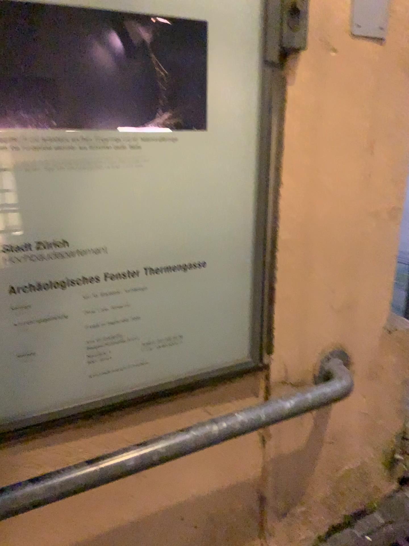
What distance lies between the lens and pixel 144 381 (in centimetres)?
78

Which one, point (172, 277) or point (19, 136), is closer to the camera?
point (19, 136)

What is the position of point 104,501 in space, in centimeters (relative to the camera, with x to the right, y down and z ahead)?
(-18, 42, 82)

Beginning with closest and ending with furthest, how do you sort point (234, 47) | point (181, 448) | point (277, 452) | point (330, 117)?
point (234, 47), point (181, 448), point (330, 117), point (277, 452)

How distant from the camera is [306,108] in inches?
30.9

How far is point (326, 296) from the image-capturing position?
931 millimetres

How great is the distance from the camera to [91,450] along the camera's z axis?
30.2 inches

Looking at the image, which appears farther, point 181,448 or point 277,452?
point 277,452

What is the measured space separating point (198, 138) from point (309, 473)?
80 cm

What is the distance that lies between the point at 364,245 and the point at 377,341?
24cm

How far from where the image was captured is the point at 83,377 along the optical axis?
73 cm

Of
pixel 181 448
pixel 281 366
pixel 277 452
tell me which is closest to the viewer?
pixel 181 448

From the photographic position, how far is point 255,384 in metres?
0.92

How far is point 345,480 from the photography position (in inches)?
44.2

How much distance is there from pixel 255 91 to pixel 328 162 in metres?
0.20

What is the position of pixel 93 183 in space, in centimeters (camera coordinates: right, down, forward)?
(-16, -12, 66)

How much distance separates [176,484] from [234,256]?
1.53 ft

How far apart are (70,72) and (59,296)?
0.42m

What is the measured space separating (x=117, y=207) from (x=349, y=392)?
669 mm

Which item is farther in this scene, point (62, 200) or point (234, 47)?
point (234, 47)

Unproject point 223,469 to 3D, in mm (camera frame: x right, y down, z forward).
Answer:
(41, 417, 938)

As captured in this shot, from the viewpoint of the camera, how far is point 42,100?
0.81m

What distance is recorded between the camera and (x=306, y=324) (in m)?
0.92
